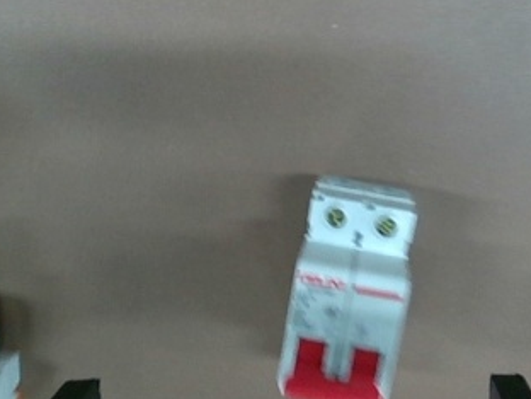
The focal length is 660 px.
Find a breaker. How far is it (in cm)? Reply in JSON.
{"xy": [351, 294], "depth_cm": 21.2}
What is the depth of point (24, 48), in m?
0.267
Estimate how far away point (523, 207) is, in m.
0.267
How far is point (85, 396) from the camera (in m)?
0.141
